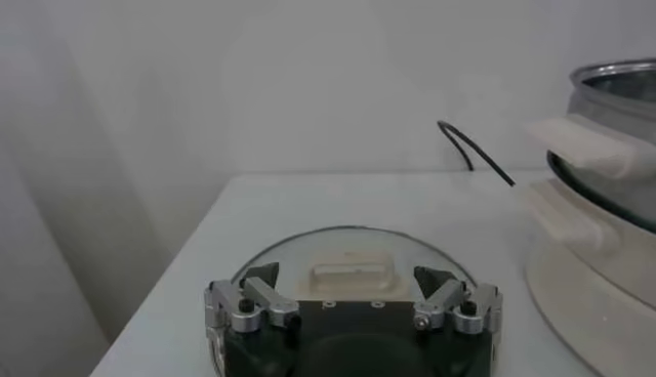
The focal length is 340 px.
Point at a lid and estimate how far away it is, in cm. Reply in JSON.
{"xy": [342, 263], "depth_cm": 31.1}
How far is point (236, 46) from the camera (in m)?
0.538
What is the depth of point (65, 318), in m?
0.590
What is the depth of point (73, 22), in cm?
52.9
